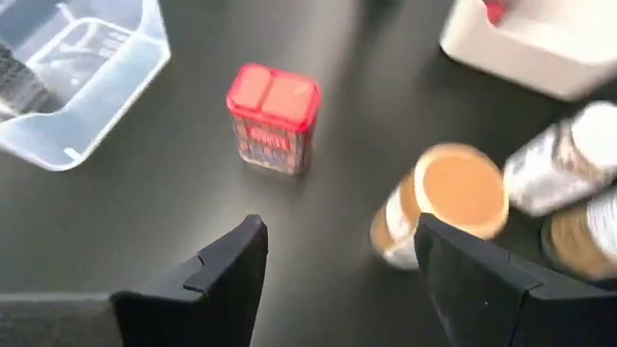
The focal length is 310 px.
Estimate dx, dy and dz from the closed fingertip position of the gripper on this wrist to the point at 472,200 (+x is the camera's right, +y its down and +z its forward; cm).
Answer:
(8.8, -0.6, 8.0)

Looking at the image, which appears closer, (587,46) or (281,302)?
(281,302)

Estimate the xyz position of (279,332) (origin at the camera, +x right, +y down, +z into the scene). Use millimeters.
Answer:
(-26, 123, 250)

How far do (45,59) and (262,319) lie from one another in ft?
1.183

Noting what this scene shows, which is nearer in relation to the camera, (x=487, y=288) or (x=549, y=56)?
(x=487, y=288)

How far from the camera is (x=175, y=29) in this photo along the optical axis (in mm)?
382

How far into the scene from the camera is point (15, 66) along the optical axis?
10.98 inches

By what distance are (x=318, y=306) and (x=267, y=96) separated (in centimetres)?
17.6

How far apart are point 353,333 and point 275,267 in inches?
3.32

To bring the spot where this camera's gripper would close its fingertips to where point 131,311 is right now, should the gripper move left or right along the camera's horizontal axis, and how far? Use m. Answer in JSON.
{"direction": "left", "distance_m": 0.032}

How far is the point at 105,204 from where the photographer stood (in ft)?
0.925

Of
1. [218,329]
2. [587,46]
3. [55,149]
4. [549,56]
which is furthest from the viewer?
[587,46]

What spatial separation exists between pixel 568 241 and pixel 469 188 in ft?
0.511

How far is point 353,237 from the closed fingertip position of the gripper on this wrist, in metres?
0.185

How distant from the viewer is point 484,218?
0.604 ft

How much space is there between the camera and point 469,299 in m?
0.075

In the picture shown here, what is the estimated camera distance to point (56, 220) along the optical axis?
27.2cm

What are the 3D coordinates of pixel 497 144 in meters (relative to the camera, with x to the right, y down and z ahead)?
(0.210, -0.039, 0.349)

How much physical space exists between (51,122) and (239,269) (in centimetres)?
26.7

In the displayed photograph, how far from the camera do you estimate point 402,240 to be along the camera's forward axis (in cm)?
22.6

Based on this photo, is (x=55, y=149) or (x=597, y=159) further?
(x=55, y=149)

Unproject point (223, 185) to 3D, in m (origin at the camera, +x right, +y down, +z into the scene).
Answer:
(-0.085, 0.006, 0.300)

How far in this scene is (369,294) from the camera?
26.9 cm

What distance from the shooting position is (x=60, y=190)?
0.932 feet

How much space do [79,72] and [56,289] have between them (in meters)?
0.228

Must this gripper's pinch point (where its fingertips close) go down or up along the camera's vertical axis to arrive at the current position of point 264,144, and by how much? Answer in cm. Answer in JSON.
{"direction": "up", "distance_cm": 4.9}

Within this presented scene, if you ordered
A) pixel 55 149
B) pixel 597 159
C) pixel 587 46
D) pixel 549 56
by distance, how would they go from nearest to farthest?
pixel 597 159
pixel 55 149
pixel 549 56
pixel 587 46
